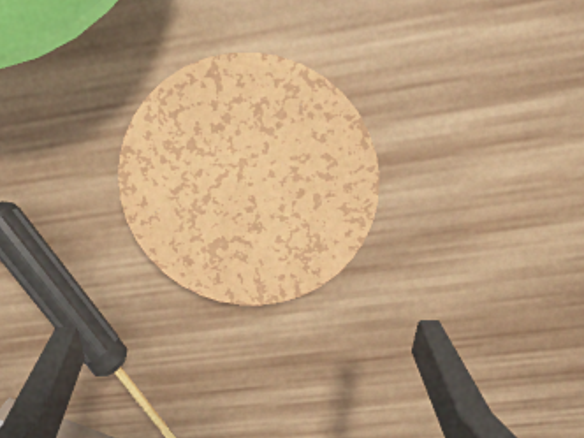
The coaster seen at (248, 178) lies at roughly 17 centimeters from the camera.
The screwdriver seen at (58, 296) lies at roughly 17 centimeters from the camera.
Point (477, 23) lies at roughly 16 centimeters from the camera.
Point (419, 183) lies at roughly 17 centimeters from the camera.
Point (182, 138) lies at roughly 16 centimeters from the camera.
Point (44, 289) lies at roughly 17 centimeters from the camera.
